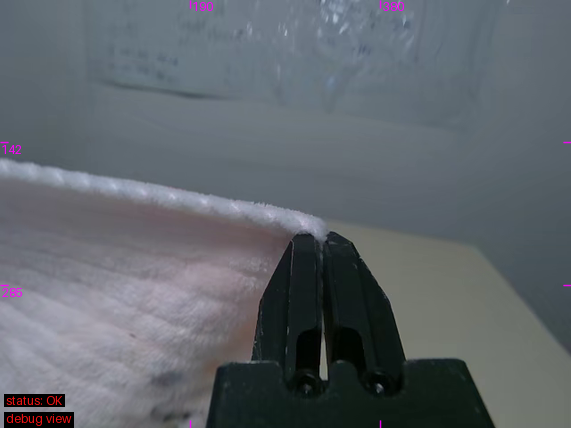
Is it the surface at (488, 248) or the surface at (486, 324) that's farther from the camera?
The surface at (488, 248) is the farther one.

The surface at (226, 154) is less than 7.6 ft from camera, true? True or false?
True

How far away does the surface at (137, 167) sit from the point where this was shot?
Its depth is about 4.5 ft.

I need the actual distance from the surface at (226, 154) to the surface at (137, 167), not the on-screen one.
They're about 1.2 ft apart.

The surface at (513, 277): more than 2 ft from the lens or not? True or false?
True

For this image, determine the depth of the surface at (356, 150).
Roughly 3.9 ft.

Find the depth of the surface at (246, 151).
Depth: 4.2 ft.

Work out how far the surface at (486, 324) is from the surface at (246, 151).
Straight line: 3.0 ft.

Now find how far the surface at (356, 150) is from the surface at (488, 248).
My estimate is 1.9 ft.

